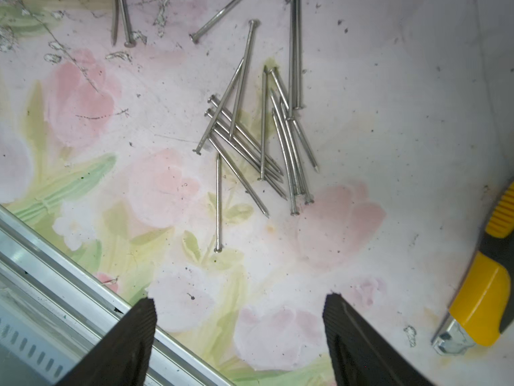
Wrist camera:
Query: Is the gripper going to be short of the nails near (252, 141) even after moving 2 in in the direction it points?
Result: Yes
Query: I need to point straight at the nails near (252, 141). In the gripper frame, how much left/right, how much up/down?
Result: 0.4 in right and 1.5 in up
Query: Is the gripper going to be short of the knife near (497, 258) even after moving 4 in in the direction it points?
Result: No
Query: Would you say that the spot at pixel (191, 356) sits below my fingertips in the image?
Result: Yes
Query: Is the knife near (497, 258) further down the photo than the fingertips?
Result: No
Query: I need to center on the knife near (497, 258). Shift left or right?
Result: right
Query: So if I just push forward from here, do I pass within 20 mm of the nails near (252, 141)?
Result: No
